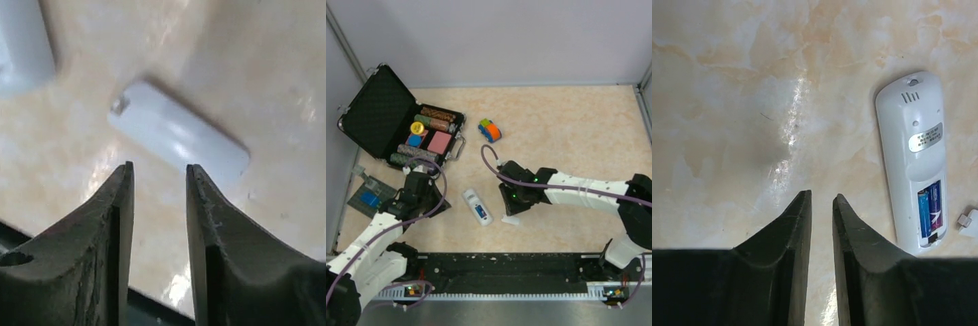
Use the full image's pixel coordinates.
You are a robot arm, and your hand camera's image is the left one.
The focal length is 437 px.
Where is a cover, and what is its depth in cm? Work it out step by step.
Position in the image: (179, 134)
Edge pixels: (119, 92), (238, 178)
Apparent size = √((238 - 119)² + (178 - 92)²) = 147 px
Actual size ≈ 6.4 cm
Distance = focal length × actual size / apparent size = 437 × 6.4 / 147 = 19.0 cm
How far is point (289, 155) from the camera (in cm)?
18.1
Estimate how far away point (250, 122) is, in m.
0.178
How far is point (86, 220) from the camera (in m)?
0.094
